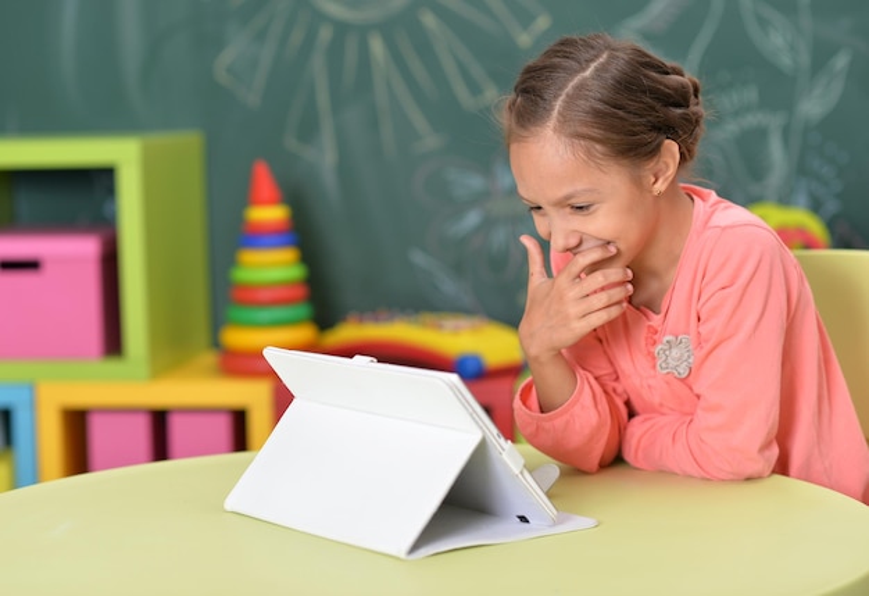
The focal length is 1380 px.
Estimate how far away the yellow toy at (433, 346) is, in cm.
248.4
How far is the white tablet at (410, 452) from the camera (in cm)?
113.4
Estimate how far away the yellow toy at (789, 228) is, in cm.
255.7
